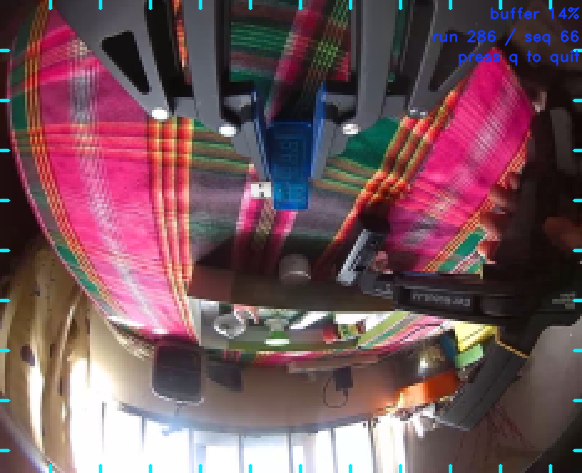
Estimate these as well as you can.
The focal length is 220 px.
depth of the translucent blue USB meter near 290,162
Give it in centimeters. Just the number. 11.0
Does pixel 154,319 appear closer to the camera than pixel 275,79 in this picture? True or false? false
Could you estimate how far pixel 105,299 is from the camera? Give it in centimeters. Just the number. 25.5
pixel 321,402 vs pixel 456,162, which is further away pixel 321,402
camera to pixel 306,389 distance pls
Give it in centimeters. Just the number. 54.1
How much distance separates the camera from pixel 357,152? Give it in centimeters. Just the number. 12.5
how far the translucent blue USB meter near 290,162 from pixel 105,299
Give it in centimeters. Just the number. 36.6
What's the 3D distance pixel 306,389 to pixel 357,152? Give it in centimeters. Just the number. 66.8
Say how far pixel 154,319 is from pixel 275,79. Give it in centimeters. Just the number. 36.8
